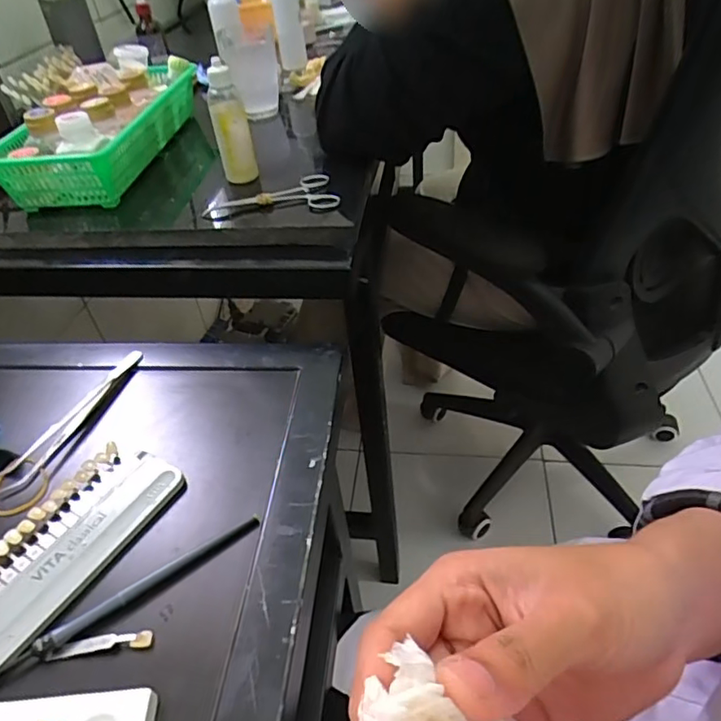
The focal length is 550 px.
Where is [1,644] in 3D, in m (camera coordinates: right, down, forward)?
(-0.188, 0.149, 0.290)

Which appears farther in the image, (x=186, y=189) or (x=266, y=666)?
(x=186, y=189)

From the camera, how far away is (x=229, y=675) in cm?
27.6

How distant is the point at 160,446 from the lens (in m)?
0.390

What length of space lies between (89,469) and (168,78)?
1.734 ft

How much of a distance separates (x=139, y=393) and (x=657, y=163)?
20.01 inches

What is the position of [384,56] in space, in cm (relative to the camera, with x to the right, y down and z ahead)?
(2.1, -26.9, 48.9)

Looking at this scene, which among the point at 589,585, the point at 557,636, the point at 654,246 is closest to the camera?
the point at 557,636

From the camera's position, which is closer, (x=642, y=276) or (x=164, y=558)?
(x=164, y=558)

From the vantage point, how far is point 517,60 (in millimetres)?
560

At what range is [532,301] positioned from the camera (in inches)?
24.94

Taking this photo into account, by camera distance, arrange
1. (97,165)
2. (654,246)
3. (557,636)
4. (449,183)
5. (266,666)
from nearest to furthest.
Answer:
1. (557,636)
2. (266,666)
3. (97,165)
4. (654,246)
5. (449,183)

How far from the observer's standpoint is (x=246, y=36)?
2.248 feet

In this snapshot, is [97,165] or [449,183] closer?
[97,165]

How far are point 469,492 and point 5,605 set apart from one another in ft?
3.321

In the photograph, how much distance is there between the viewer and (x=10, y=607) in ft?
1.000

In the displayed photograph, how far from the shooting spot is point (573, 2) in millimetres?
507

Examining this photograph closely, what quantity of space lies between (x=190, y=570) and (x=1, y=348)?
0.977 ft

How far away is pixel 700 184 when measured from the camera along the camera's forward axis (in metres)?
0.551

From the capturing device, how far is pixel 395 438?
4.159 ft

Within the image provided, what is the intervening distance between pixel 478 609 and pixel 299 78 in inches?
29.15

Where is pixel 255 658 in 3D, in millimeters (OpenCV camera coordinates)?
(-53, 151, 280)

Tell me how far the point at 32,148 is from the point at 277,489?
16.12 inches
